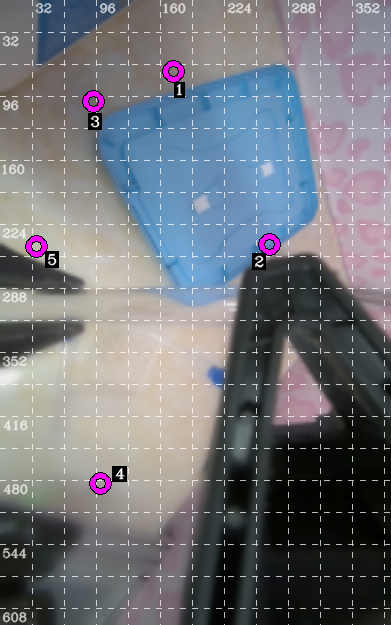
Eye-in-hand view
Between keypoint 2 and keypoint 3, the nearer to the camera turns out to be keypoint 3.
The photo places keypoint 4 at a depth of 34 centimetres.
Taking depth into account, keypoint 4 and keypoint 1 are 58 centimetres apart.
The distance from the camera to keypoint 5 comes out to 24 centimetres.
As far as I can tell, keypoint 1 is 27 centimetres from the camera.
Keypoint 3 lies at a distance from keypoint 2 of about 31 centimetres.
